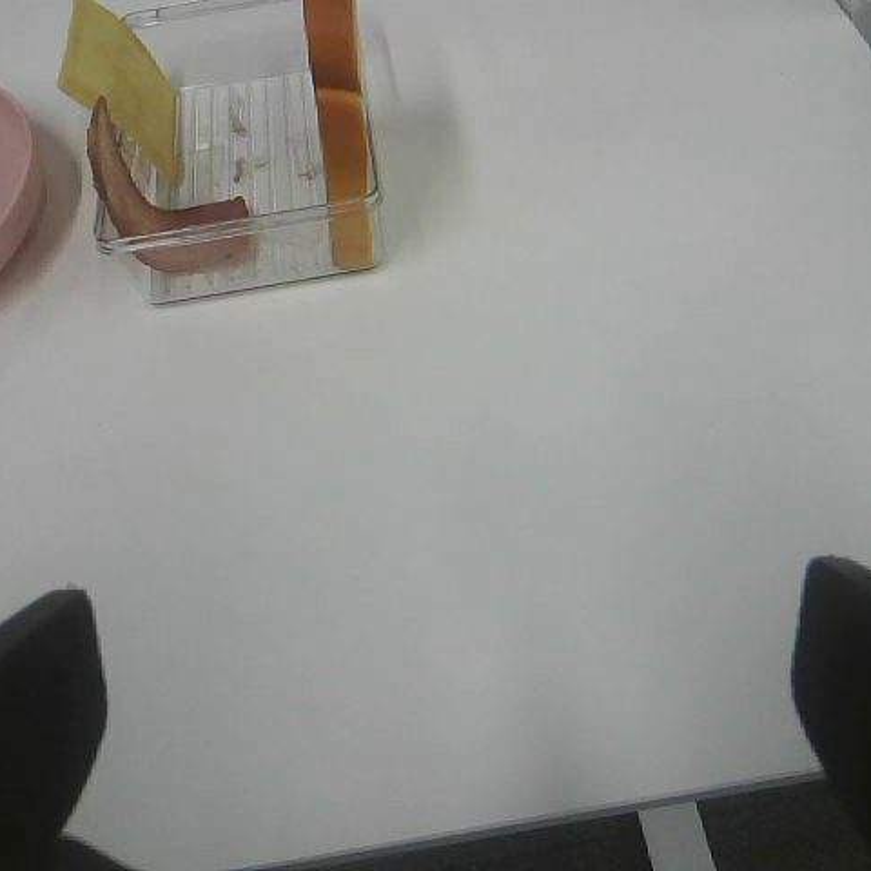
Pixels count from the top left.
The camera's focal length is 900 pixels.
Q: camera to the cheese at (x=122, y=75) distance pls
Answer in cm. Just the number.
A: 47.6
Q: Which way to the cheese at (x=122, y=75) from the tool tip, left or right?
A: left
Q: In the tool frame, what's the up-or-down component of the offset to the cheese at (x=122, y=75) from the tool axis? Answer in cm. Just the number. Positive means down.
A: -6.2
